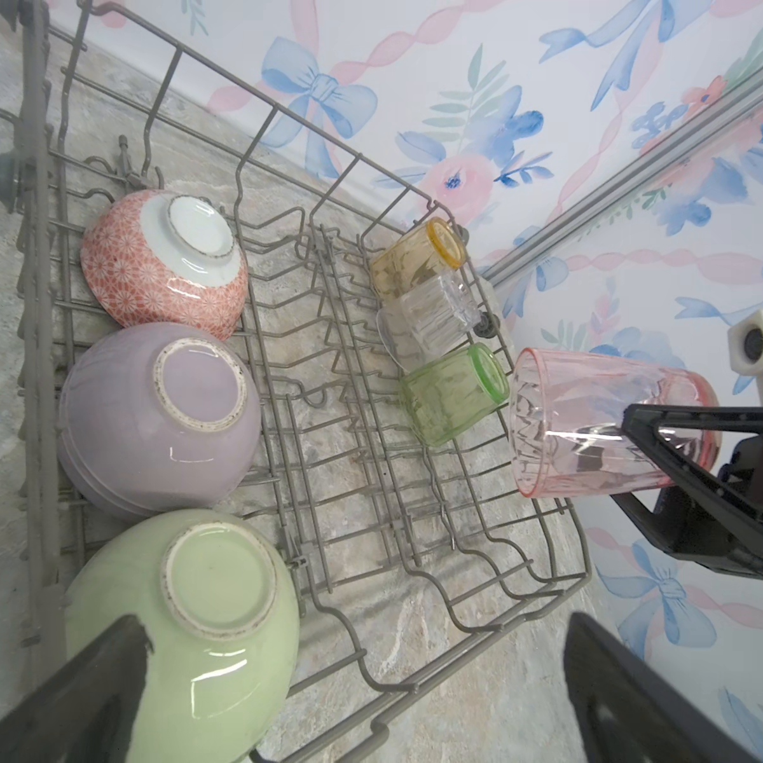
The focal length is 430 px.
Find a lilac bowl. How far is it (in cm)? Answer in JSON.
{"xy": [159, 398], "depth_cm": 21.1}
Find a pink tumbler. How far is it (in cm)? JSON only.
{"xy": [575, 390], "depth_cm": 23.3}
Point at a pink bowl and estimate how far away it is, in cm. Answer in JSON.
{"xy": [163, 266], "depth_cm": 27.0}
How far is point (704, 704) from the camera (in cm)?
58.5
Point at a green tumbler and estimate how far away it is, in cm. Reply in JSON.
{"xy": [451, 390], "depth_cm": 42.4}
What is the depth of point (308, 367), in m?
0.401
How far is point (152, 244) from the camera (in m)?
0.269
